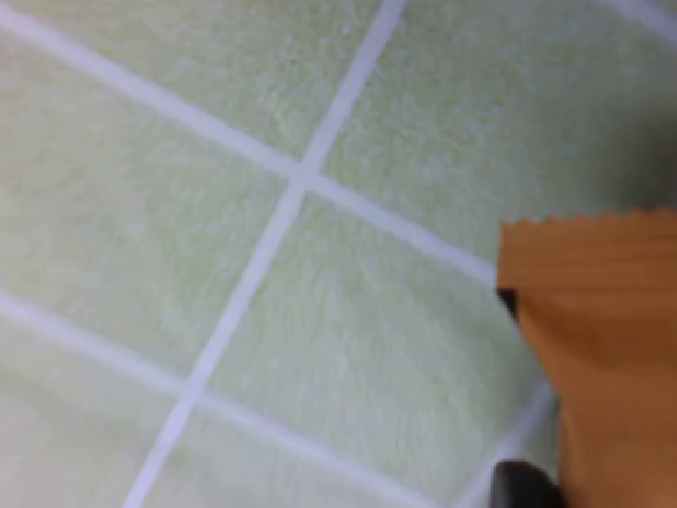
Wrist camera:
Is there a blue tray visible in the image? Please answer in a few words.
No, there is not.
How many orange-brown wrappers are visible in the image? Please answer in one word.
One
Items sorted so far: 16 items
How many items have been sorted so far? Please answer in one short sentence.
So far, 16 items have been sorted.
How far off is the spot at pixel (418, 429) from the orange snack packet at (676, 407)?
5.1 centimeters
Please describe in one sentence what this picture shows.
An orange-brown wrapper with a serrated edge appears at the right, above a pale green surface crossed by light-coloured lines, with a small dark object at the bottom edge.
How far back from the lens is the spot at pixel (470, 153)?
12.3 centimeters
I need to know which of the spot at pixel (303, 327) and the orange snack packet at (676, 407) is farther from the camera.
The spot at pixel (303, 327)
